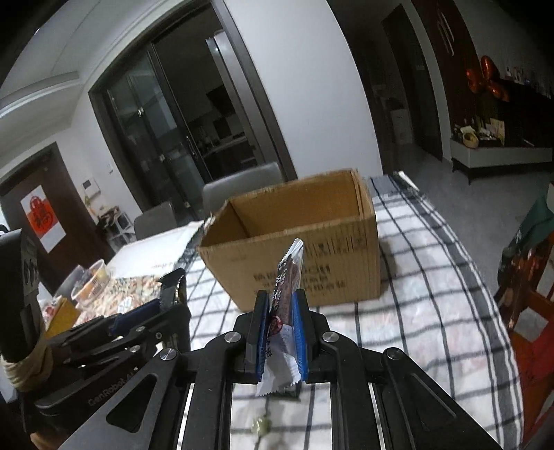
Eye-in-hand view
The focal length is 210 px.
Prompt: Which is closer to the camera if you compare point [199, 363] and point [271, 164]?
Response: Point [199, 363] is closer to the camera.

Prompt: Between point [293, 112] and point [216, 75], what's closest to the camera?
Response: It's point [293, 112].

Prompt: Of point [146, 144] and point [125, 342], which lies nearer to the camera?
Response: Going with point [125, 342].

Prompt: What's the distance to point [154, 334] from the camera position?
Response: I'd estimate 11.5 cm.

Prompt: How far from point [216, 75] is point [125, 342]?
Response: About 383.9 cm.

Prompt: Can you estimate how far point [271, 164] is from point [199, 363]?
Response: About 73.5 cm.

